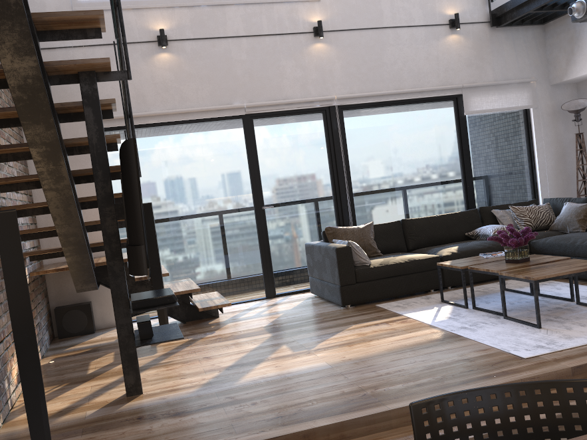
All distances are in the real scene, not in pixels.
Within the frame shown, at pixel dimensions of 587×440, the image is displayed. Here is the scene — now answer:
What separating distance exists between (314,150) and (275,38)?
1.29m

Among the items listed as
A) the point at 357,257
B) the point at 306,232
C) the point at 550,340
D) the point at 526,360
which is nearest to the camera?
the point at 526,360

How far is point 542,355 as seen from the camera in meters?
3.42

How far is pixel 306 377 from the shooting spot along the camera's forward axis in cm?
356

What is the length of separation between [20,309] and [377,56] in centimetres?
531

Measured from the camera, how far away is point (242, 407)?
3.17 metres

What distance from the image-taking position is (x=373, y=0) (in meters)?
6.81

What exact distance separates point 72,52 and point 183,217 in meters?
1.97

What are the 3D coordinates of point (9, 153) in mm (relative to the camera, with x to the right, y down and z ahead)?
(-1912, -450, 3948)

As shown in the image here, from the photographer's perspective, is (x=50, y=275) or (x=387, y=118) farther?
(x=387, y=118)

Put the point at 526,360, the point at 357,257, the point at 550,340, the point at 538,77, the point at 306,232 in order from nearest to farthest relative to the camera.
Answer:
1. the point at 526,360
2. the point at 550,340
3. the point at 357,257
4. the point at 306,232
5. the point at 538,77

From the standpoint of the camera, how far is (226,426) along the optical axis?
2.93 m

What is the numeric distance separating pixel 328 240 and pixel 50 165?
3169 millimetres

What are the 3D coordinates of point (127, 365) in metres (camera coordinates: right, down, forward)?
(-1.03, 0.90, 3.61)

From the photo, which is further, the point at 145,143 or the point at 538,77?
the point at 538,77

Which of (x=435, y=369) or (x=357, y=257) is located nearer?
(x=435, y=369)

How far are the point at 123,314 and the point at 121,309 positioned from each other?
0.12 feet

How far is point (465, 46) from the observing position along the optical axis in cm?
714

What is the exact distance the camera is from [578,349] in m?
3.45

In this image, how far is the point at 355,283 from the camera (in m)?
5.48

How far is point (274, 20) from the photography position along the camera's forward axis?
21.3 feet

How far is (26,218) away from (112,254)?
2158 mm

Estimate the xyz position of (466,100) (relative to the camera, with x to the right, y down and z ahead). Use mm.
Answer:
(2069, -1436, 7139)
